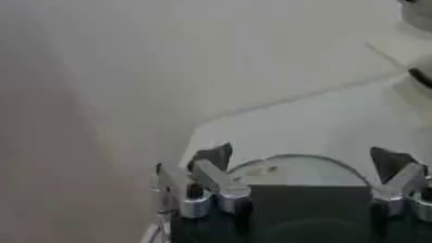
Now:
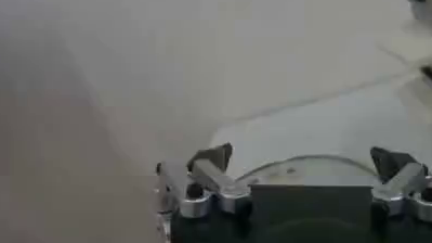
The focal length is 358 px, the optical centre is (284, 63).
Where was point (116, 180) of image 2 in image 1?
[94, 175]
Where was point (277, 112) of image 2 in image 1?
[262, 109]
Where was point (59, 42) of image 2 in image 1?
[38, 31]
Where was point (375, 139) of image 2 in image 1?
[359, 140]
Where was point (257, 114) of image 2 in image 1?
[241, 111]
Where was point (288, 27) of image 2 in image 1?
[276, 24]
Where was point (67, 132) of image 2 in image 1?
[44, 124]
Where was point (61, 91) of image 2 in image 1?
[39, 82]
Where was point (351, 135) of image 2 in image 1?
[336, 135]
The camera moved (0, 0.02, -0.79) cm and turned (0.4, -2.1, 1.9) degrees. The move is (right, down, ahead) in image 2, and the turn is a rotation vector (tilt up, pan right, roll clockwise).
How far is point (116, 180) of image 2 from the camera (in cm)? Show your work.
In image 1: (94, 175)
Lens distortion: small
Without the rotation = (94, 175) rotated by (-0.4, 2.1, -1.9) degrees = (114, 182)
Disparity in x = 114 - 116 = -2 px, too small to triangulate
Depth by eye: about 81.1 cm
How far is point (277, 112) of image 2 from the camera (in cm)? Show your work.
In image 1: (262, 109)
Lens distortion: small
Without the rotation = (262, 109) rotated by (-0.4, 2.1, -1.9) degrees = (277, 112)
Disparity in x = 277 - 277 = 0 px, too small to triangulate
Depth by eye: about 72.1 cm
